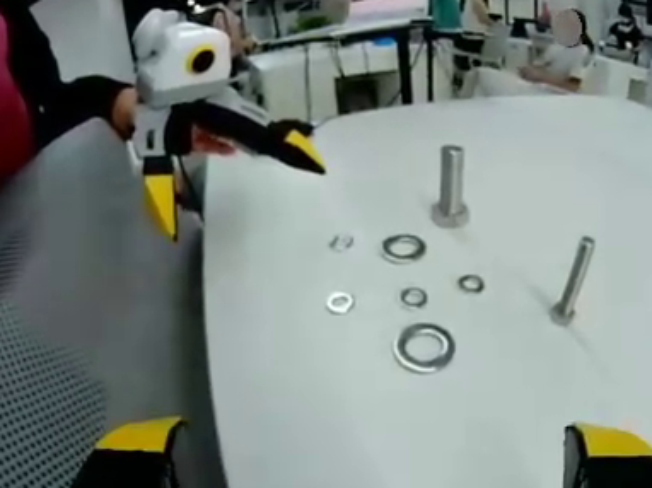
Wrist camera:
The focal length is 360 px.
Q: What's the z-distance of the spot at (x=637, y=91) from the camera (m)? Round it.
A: The spot at (x=637, y=91) sits about 2.46 m away.
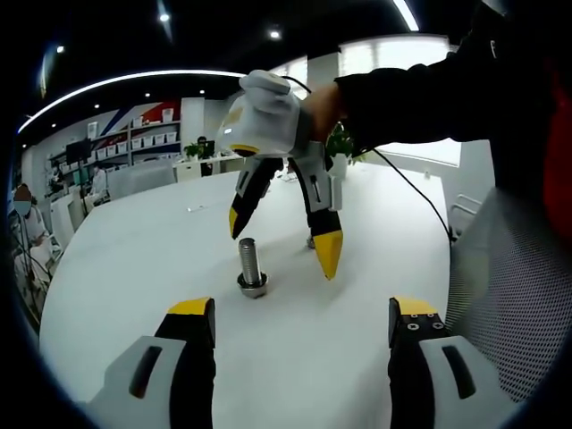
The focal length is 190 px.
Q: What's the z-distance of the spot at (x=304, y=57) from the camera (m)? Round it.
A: The spot at (x=304, y=57) sits about 2.70 m away.
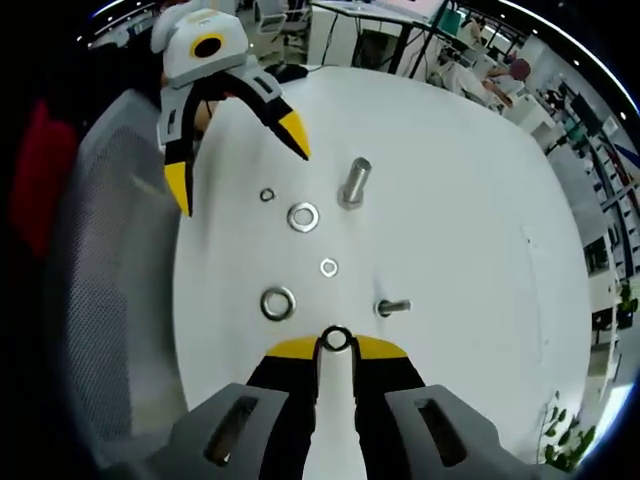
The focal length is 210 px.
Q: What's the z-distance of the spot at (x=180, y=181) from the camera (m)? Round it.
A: The spot at (x=180, y=181) sits about 0.14 m away.
